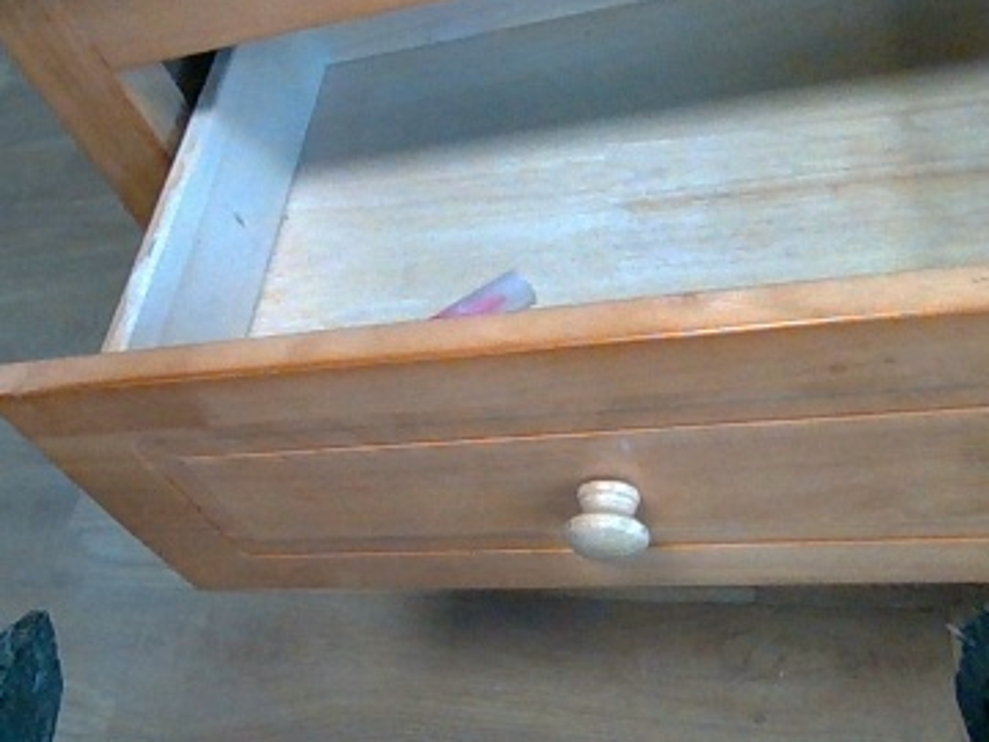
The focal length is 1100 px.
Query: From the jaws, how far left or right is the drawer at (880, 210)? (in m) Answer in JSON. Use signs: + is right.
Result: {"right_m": 0.166}
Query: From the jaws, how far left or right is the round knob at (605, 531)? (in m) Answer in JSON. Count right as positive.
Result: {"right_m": 0.051}
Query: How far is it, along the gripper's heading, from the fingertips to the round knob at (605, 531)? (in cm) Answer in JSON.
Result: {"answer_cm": 17.6}
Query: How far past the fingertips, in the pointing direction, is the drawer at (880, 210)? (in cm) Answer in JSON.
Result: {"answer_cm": 30.0}
